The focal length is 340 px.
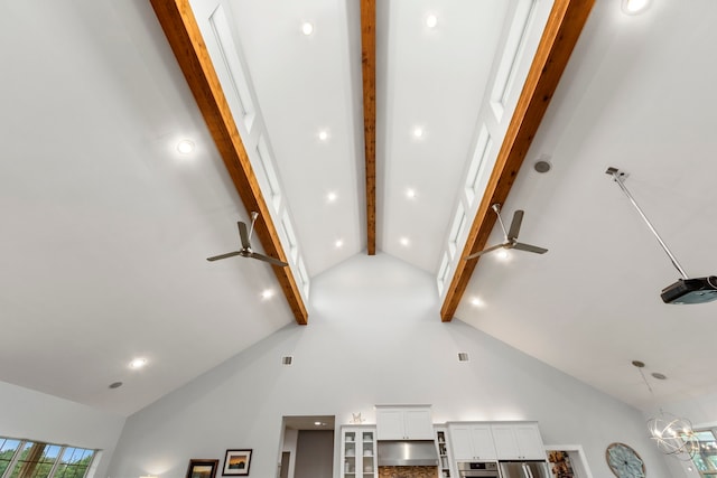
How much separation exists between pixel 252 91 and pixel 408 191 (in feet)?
10.7

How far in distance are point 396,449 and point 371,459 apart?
1.64 ft

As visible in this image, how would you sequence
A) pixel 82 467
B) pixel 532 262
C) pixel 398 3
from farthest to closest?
pixel 82 467 > pixel 532 262 > pixel 398 3

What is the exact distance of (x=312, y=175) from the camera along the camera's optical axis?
596cm

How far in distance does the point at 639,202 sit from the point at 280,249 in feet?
15.3

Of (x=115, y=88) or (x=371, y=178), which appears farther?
(x=371, y=178)

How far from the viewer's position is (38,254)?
3.38m

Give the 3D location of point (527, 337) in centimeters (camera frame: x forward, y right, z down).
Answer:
(661, 326, 191)

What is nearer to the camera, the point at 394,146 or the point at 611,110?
the point at 611,110

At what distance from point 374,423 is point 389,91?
5.76 m

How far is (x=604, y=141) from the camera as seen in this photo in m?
3.19

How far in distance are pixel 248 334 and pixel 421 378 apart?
3.67 m

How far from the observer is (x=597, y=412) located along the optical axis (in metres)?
6.49

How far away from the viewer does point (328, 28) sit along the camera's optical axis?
4180 mm

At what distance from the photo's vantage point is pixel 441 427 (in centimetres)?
625

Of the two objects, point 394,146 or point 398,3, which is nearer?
point 398,3

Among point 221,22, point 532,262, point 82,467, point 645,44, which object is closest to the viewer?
point 645,44

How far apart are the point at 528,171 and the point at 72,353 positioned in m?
6.39

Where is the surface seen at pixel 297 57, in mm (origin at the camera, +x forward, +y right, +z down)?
(4258, -761, -2261)

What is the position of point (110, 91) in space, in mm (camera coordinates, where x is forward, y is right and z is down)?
(2814, -2043, -1218)

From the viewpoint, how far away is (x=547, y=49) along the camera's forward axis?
2764 mm

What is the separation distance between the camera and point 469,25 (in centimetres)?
386

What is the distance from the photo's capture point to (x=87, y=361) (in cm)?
503
